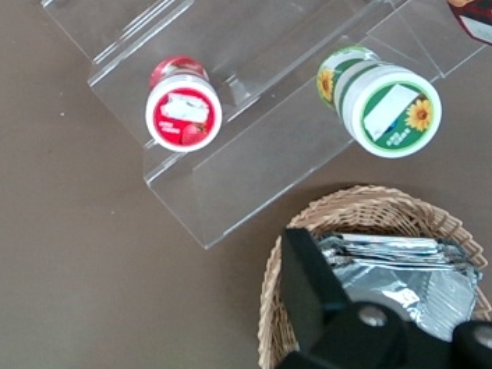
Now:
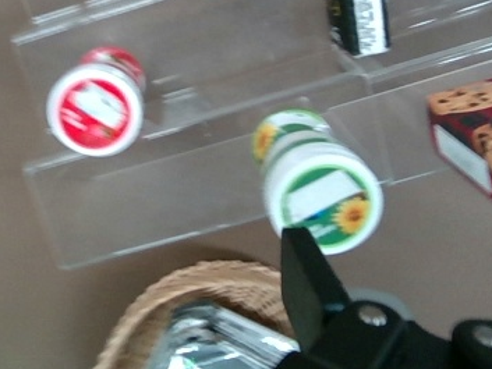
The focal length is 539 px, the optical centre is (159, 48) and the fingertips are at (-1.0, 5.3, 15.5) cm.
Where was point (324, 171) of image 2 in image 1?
[385, 90]
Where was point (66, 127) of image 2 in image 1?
[166, 136]
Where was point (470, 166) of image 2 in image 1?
out of view
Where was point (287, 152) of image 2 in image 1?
[349, 86]
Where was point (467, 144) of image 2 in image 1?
[490, 22]
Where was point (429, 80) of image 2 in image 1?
out of view
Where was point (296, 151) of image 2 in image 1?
[356, 83]
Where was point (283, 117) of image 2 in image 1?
[334, 59]
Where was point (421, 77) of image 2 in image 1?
out of view
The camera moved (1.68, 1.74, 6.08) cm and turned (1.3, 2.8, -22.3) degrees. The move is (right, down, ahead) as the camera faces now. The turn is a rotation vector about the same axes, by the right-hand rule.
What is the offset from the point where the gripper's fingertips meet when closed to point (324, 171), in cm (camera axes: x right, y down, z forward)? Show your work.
In image 1: (385, 90)
Lens distortion: small
Corrected for the turn = (385, 90) rotated by (-1.3, -2.8, 22.3) degrees = (322, 178)
Disparity in y = 178 - 171 = 7 px, too small to triangulate
Estimated depth ≈ 26.6 cm
Right of the camera = (x - centre x) · depth / focal length = (324 - 159) · 26.6 / 539 = 8.1 cm
Down from the camera = (y - centre y) · depth / focal length = (171 - 48) · 26.6 / 539 = 6.1 cm
From the fingertips = (right, down, depth) - fingertips = (8.1, 6.1, 26.6) - (-1.0, 5.3, 15.5) = (9.1, 0.8, 11.1) cm
If I closed now, would that point be between the fingertips? no
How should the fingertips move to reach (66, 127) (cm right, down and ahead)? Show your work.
In image 1: (166, 136)
Lens distortion: small
Corrected for the turn = (166, 136) rotated by (-1.3, -2.8, 22.3) degrees = (104, 139)
Disparity in x = 104 - 66 = 38 px
Pixels from centre = 104 - 159 = -55 px
Depth = (focal length · move right - pixels from centre · move ahead) / disparity = (539 · 1.68 - (-55) · 6.08) / 38 = (905.52 - (-334.4)) / 38 = 1239.92 / 38 = 32.6 cm
Right of the camera = (x - centre x) · depth / focal length = (66 - 159) · 32.6 / 539 = -5.6 cm
Down from the camera = (y - centre y) · depth / focal length = (127 - 48) · 32.6 / 539 = 4.8 cm
From the fingertips = (right, down, depth) - fingertips = (-5.6, 4.8, 32.6) - (-1.0, 5.3, 15.5) = (-4.6, -0.5, 17.1) cm
If I closed now, would that point be between the fingertips? no
